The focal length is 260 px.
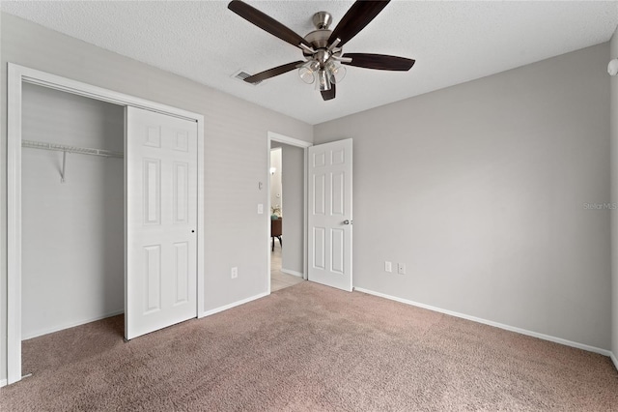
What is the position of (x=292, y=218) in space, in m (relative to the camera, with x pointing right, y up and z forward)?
(-0.29, -0.21, 4.50)

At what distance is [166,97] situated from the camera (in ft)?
8.46

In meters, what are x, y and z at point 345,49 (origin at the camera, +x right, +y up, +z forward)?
(0.31, 1.31, 2.21)

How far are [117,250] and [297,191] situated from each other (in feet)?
8.38

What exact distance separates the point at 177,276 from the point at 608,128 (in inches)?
158

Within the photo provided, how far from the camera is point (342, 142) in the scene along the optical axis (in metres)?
3.69

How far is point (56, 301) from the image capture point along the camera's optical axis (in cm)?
254

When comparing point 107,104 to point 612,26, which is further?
point 107,104

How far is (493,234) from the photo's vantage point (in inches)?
103

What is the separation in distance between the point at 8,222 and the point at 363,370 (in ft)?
8.78

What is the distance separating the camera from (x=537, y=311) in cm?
239

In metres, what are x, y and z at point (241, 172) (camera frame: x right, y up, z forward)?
(-0.82, 0.41, 3.21)

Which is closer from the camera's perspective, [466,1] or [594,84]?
[466,1]

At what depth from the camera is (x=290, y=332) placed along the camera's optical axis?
2.51 metres

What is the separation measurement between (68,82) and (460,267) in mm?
3921

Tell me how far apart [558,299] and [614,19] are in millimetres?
2170

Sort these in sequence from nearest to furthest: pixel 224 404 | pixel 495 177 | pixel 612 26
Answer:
pixel 224 404 → pixel 612 26 → pixel 495 177

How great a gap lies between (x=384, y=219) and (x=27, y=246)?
12.1 ft

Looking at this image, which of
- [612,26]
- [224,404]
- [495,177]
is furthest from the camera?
[495,177]

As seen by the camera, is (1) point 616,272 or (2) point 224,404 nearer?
(2) point 224,404

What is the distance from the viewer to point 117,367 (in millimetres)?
1952

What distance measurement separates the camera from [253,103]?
3312 mm

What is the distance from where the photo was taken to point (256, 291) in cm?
338
